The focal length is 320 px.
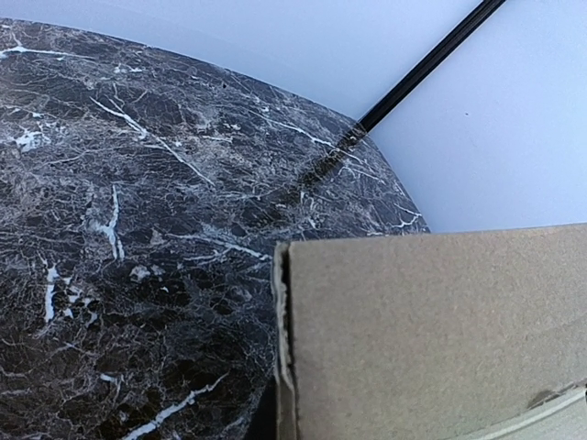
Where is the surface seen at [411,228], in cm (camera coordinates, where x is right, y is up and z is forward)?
(24.4, -1.4, 58.0)

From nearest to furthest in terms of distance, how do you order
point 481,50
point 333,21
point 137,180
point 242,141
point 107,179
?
point 107,179 → point 137,180 → point 242,141 → point 333,21 → point 481,50

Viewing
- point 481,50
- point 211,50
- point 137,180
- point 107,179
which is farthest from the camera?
point 481,50

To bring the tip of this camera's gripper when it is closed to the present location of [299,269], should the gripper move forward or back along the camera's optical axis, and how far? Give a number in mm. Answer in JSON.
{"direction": "back", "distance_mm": 24}

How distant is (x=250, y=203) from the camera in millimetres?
337

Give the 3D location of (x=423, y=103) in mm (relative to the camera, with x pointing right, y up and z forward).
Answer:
(360, 310, 733)

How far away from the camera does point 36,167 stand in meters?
0.199

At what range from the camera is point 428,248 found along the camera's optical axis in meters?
0.070

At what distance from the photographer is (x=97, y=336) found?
0.556 ft

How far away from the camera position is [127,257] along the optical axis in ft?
0.706

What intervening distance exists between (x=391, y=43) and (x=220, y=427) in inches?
29.84

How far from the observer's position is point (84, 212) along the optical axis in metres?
0.211

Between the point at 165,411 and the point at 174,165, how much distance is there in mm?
224

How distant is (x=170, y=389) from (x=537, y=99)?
81.9cm

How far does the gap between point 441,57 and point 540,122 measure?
304mm

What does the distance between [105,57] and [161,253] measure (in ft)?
0.947

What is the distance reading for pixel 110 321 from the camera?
0.181 meters

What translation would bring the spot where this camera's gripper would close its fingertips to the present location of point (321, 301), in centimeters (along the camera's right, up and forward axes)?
(0.5, 3.8, -2.9)

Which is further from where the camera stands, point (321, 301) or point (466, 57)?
point (466, 57)

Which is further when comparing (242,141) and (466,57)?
(466,57)

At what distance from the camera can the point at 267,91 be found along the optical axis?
1.791ft

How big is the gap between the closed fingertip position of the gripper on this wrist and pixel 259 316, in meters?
0.171

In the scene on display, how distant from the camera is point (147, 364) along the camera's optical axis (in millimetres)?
180

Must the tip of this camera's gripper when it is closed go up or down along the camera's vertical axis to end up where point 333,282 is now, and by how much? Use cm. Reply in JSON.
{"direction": "up", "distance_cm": 4.1}

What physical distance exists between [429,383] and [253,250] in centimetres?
25.8

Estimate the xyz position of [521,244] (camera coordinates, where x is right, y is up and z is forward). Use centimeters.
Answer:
(6.5, -0.6, 7.0)

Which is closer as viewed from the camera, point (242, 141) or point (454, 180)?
point (242, 141)
